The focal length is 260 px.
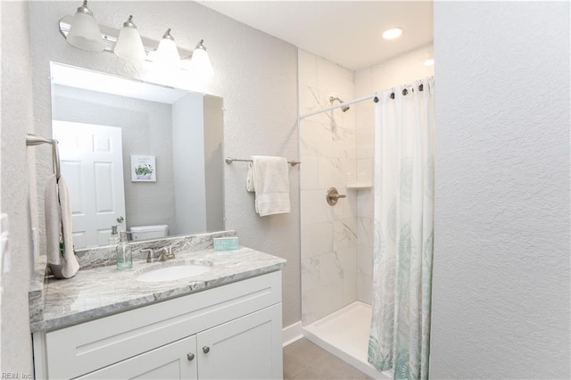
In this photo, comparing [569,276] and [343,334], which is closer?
[569,276]

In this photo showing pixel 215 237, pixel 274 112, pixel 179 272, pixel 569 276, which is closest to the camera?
pixel 569 276

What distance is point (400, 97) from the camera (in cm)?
164

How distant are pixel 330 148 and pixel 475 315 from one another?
173 centimetres

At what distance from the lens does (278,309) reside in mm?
1431

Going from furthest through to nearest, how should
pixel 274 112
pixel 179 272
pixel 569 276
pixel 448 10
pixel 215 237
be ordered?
pixel 274 112 → pixel 215 237 → pixel 179 272 → pixel 448 10 → pixel 569 276

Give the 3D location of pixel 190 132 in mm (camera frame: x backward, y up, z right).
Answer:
(-1678, 364, -602)

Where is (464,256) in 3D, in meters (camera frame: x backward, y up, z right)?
(-1.11, -0.28, 0.75)

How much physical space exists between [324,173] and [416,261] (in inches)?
45.4

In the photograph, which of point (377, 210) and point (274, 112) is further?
point (274, 112)

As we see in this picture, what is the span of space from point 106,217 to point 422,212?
173 cm

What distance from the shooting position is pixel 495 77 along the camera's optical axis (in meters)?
1.02

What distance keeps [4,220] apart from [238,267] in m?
0.97

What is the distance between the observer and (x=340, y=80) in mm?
2611

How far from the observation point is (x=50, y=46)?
1.24 metres

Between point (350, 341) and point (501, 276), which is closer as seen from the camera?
point (501, 276)

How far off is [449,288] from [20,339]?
1.42 m

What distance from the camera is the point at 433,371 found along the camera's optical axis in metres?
1.21

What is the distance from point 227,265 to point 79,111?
3.52 ft

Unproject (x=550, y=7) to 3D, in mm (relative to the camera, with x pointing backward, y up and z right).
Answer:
(-892, 614, 890)

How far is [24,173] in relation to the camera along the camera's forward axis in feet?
2.51

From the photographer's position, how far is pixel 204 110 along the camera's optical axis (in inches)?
68.3

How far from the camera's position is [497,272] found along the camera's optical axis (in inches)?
40.0
